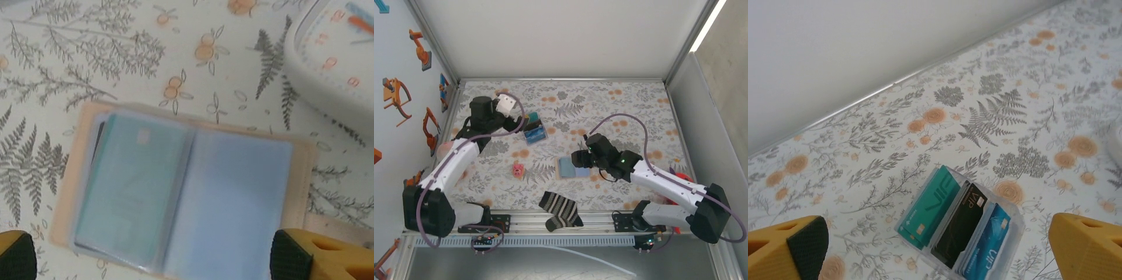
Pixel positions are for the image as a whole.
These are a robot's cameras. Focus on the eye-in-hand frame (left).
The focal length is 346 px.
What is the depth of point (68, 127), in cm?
26.4
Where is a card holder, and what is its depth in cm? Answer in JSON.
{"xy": [238, 210], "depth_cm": 21.1}
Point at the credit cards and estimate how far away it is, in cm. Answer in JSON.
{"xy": [129, 192], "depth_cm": 22.7}
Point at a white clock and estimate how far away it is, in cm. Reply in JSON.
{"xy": [365, 44], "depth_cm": 18.6}
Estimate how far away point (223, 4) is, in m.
0.25
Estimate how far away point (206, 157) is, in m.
0.22
